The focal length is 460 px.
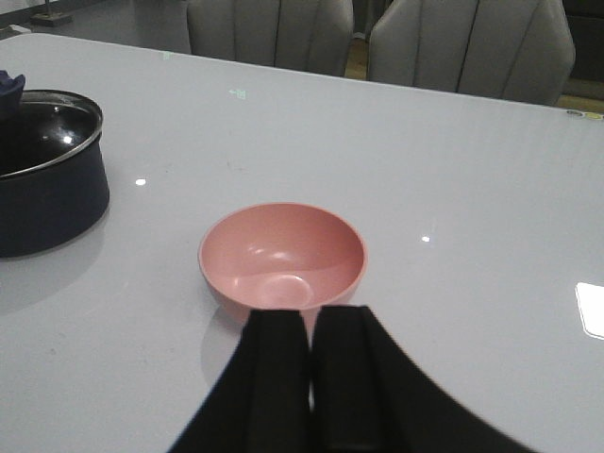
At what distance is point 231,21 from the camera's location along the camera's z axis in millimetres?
1354

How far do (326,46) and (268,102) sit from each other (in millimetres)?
570

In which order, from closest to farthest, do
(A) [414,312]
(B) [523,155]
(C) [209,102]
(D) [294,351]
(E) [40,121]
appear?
(D) [294,351] → (A) [414,312] → (E) [40,121] → (B) [523,155] → (C) [209,102]

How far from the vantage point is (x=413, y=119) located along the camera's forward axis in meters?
0.735

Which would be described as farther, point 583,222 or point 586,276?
point 583,222

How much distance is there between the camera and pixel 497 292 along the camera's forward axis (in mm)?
424

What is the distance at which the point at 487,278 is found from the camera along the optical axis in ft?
1.440

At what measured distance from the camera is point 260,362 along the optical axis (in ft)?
0.294

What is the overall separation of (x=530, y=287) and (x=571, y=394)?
11.2cm

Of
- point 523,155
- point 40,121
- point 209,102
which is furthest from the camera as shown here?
point 209,102

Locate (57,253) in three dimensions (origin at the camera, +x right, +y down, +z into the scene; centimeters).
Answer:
(-22.7, 3.6, 43.9)

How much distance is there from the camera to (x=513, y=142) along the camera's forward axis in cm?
68.3

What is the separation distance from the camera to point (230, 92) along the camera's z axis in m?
0.797

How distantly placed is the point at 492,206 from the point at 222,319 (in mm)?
342

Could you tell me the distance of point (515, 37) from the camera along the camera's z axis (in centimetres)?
113.4

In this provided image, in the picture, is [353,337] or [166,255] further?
[166,255]

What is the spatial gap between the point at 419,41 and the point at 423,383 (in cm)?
125.6

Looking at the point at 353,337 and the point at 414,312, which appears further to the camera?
the point at 414,312

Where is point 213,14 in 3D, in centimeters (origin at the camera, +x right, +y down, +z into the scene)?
(-24.2, -56.5, 131.8)

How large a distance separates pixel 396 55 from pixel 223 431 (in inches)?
48.26

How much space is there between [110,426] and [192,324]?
0.094 metres

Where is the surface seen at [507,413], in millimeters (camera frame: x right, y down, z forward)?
(144, 138, 325)

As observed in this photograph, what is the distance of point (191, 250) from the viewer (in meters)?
0.452
